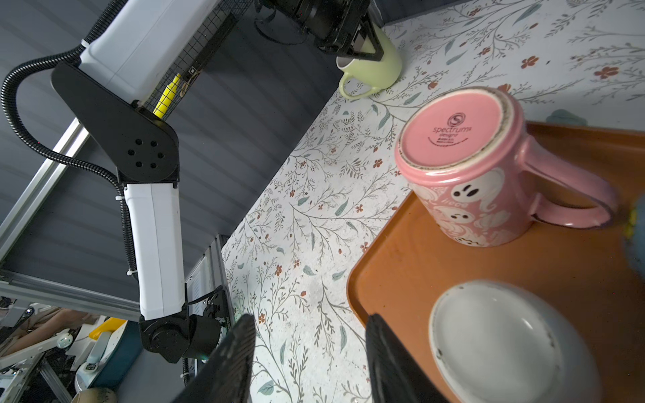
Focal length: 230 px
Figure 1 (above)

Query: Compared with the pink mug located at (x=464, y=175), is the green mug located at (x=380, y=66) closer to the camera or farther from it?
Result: farther
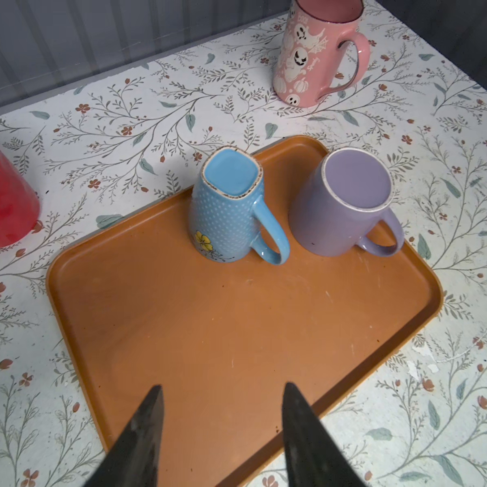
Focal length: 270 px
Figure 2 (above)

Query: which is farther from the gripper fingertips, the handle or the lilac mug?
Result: the handle
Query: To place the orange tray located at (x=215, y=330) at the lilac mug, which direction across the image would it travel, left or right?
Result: right
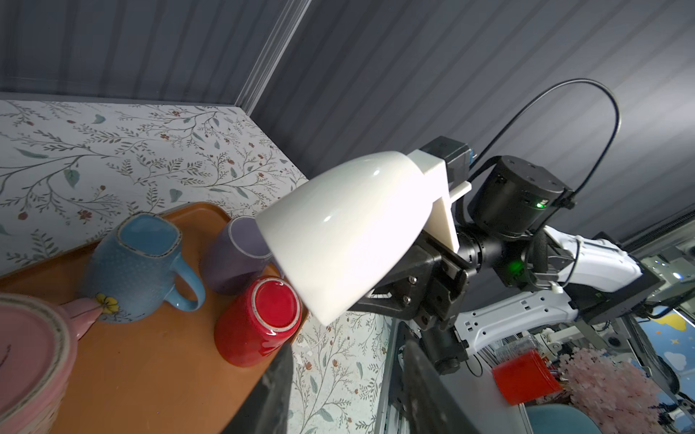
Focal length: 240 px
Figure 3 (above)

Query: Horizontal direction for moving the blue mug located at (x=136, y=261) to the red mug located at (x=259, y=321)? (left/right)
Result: right
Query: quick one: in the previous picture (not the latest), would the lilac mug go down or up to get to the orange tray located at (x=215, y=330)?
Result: down
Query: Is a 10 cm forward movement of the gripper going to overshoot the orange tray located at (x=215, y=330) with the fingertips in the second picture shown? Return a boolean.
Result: false
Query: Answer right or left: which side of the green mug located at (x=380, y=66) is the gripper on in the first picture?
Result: left
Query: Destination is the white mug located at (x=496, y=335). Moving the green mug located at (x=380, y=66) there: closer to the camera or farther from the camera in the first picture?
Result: closer
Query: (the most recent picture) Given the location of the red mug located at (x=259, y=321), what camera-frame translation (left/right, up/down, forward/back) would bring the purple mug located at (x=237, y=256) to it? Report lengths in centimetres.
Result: right 4.5 cm, then down 6.5 cm, then back 4.2 cm
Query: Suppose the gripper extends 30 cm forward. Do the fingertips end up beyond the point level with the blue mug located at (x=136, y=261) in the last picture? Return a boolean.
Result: true
